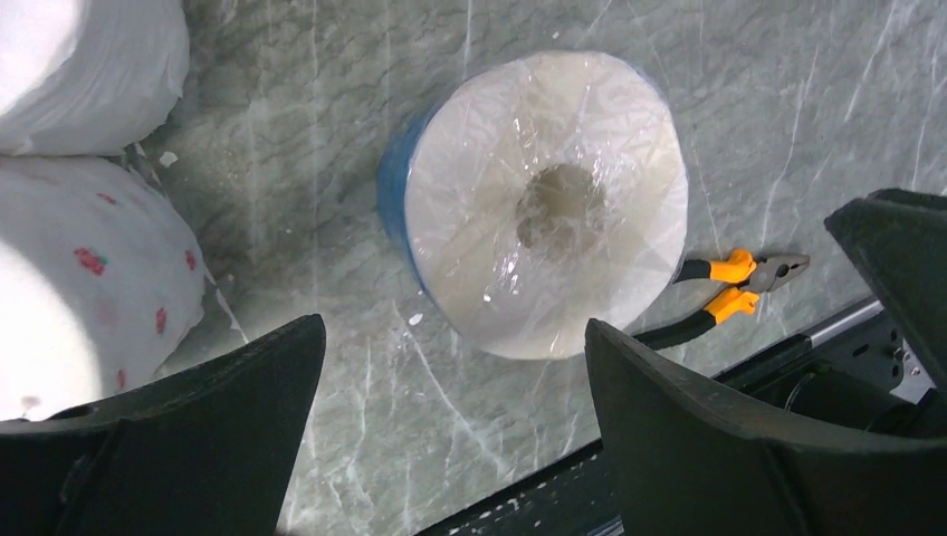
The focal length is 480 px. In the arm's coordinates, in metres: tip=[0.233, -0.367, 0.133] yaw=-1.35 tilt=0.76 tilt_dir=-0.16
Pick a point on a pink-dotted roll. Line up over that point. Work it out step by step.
Pink-dotted roll: pixel (103, 270)
Spot straight below the gripper: (438, 313)
Gap right in the picture ≈ -0.100 m
Gap up in the picture ≈ 0.017 m
Picture right, in the arm's axes = (cos(yaw), sin(yaw)) = (cos(-1.35), sin(-1.35)) = (0.219, -0.976)
Picture up, in the arm's axes = (-sin(yaw), cos(yaw)) = (0.976, 0.219)
Move = gap right × picture right + gap up × picture up = -0.100 × (0.219, -0.976) + 0.017 × (0.976, 0.219) = (-0.005, 0.101) m
Target = tip + move = (0.233, -0.367) + (-0.005, 0.101) = (0.228, -0.266) m
Length of the move = √((-0.005)² + 0.101²) = 0.101 m
Lined up before moving (within 0.02 m)? 0.101 ≥ 0.02, so no
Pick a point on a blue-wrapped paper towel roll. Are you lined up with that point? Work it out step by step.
Blue-wrapped paper towel roll: pixel (534, 178)
Spot straight below the gripper: (438, 313)
Gap right in the picture ≈ 0.033 m
Gap up in the picture ≈ 0.046 m
Picture right, in the arm's axes = (cos(yaw), sin(yaw)) = (cos(-1.35), sin(-1.35)) = (0.219, -0.976)
Picture up, in the arm's axes = (-sin(yaw), cos(yaw)) = (0.976, 0.219)
Move = gap right × picture right + gap up × picture up = 0.033 × (0.219, -0.976) + 0.046 × (0.976, 0.219) = (0.052, -0.022) m
Target = tip + move = (0.233, -0.367) + (0.052, -0.022) = (0.285, -0.389) m
Length of the move = √(0.052² + (-0.022)²) = 0.056 m
Lined up (within 0.02 m)? 0.056 ≥ 0.02, so no
